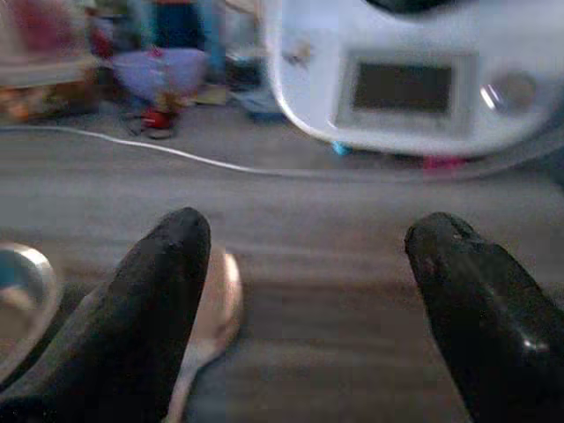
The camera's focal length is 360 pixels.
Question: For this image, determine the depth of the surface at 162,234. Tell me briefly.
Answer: The depth is 8.0 cm.

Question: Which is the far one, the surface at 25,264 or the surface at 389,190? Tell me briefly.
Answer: the surface at 389,190

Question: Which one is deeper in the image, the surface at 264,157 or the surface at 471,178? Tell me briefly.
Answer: the surface at 264,157

